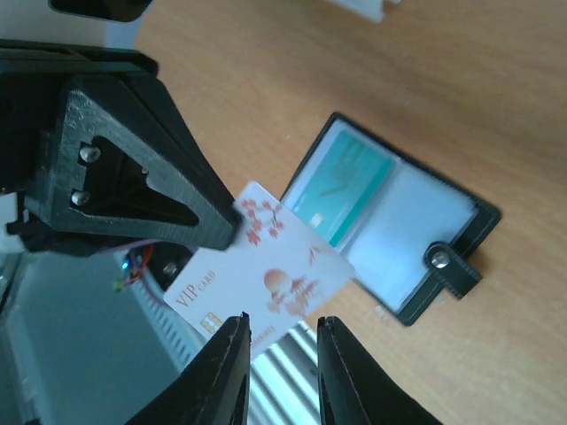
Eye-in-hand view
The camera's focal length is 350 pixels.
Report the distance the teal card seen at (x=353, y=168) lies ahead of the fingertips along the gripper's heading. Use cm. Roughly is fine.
20 cm

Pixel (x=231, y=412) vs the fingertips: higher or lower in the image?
Lower

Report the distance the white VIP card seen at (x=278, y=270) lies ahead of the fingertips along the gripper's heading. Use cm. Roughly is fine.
5 cm

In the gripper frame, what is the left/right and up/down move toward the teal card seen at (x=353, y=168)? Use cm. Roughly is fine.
Right 6 cm / down 2 cm

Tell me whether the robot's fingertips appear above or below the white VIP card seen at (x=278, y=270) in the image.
Below

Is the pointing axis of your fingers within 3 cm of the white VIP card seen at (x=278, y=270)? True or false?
True

